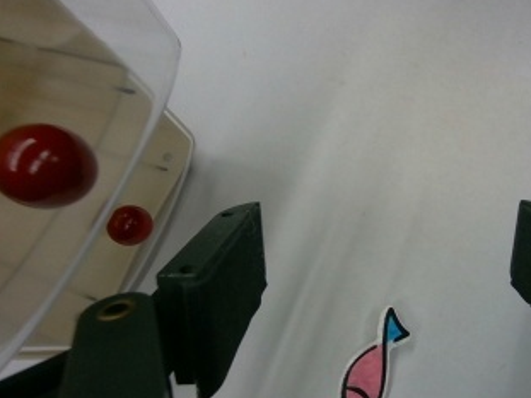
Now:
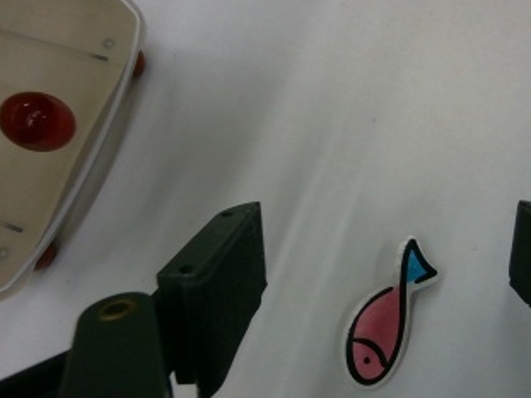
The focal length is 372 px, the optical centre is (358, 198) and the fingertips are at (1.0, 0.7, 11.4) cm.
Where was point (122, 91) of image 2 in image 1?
[177, 194]
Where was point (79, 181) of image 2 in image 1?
[143, 260]
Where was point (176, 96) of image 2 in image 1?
[213, 194]
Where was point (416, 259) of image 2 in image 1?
[394, 323]
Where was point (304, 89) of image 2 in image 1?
[311, 190]
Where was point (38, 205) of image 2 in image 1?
[110, 281]
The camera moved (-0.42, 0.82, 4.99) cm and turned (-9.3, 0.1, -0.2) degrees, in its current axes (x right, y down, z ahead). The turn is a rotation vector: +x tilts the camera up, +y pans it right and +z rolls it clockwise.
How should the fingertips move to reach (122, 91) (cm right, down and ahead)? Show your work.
In image 1: (177, 194)
Lens distortion: small
Corrected for the turn = (177, 194) rotated by (9.3, -0.1, 0.2) degrees = (174, 132)
Disparity in x = 174 − 122 = 52 px
Pixels from centre = 174 − 358 = -184 px
Depth = (focal length × move right − pixels from centre × move ahead) ÷ disparity = (372 × (-0.42) − (-184) × 4.99) ÷ 52 = (-156.24 − (-918.16)) ÷ 52 = 761.92 ÷ 52 = 14.7 cm
Right of the camera = (x − centre x) × depth ÷ focal length = (122 − 358) × 14.7 ÷ 372 = -9.3 cm
Down from the camera = (y − centre y) × depth ÷ focal length = (91 − 198) × 14.7 ÷ 372 = -4.2 cm
From the fingertips = (right, down, depth) − fingertips = (-9.3, -4.2, 14.7) − (1.0, 0.7, 11.4) = (-10.3, -4.9, 3.3) cm
Between the fingers? no
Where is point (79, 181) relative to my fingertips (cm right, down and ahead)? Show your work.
In image 1: (143, 260)
Lens distortion: small
Corrected for the turn = (143, 260) rotated by (9.3, -0.1, 0.2) degrees = (145, 198)
Disparity in x = 145 − 79 = 66 px
Pixels from centre = 145 − 358 = -213 px
Depth = (focal length × move right − pixels from centre × move ahead) ÷ disparity = (372 × (-0.42) − (-213) × 4.99) ÷ 66 = (-156.24 − (-1062.87)) ÷ 66 = 906.63 ÷ 66 = 13.7 cm
Right of the camera = (x − centre x) × depth ÷ focal length = (79 − 358) × 13.7 ÷ 372 = -10.3 cm
Down from the camera = (y − centre y) × depth ÷ focal length = (181 − 198) × 13.7 ÷ 372 = -0.6 cm
From the fingertips = (right, down, depth) − fingertips = (-10.3, -0.6, 13.7) − (1.0, 0.7, 11.4) = (-11.3, -1.3, 2.3) cm
Between the fingers? no
